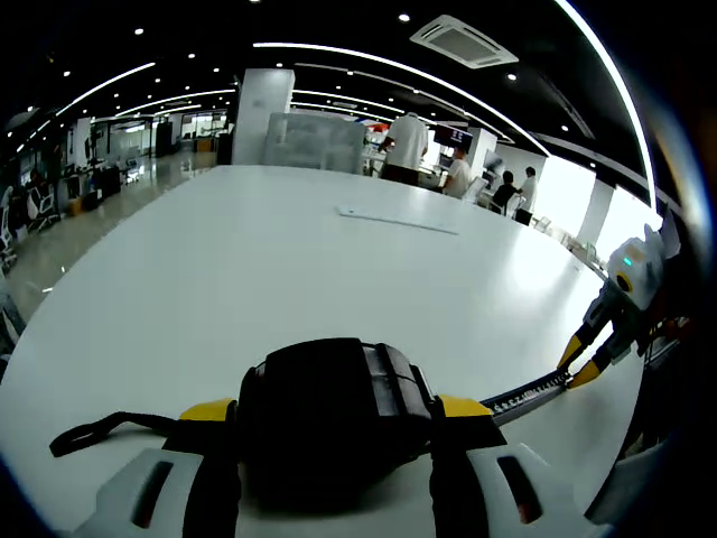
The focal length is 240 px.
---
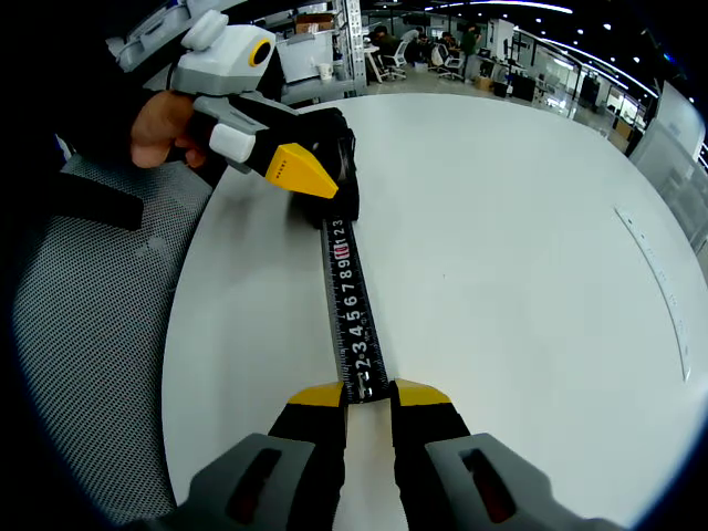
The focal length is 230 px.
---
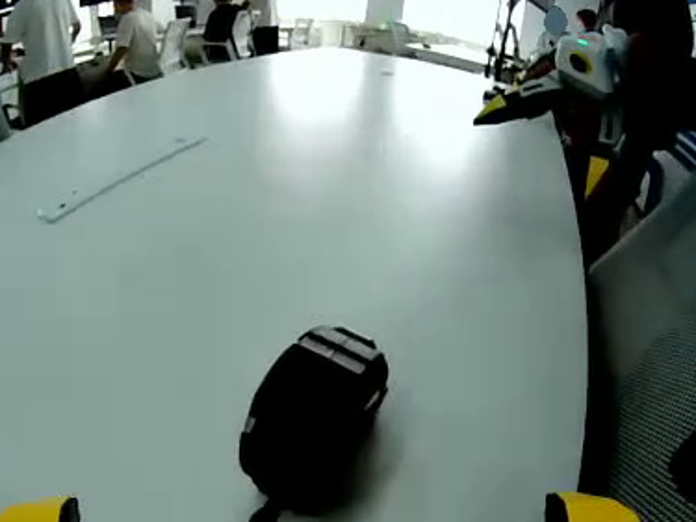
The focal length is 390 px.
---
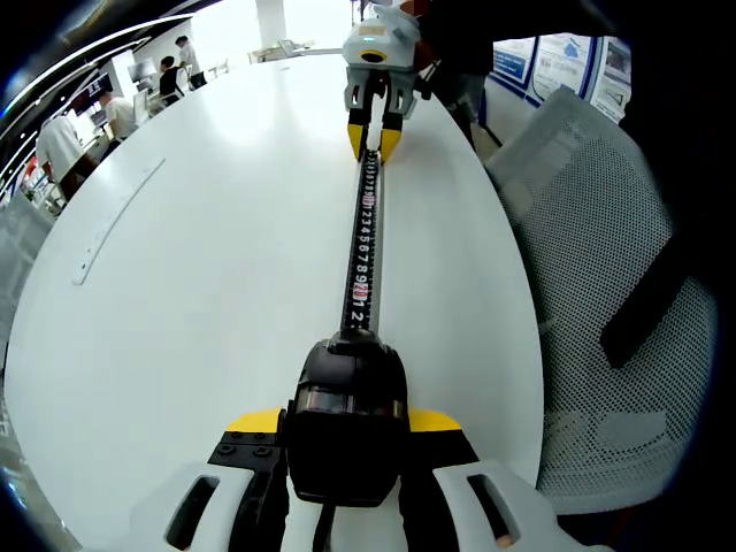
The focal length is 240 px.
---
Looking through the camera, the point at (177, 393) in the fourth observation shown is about 14.5 cm away.
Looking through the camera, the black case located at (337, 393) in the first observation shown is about 6.8 cm away.
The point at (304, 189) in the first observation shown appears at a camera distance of 57.4 cm.
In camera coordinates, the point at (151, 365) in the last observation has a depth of 15.4 cm.
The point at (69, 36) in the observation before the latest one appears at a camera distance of 184.3 cm.
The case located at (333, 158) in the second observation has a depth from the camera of 15.6 cm.
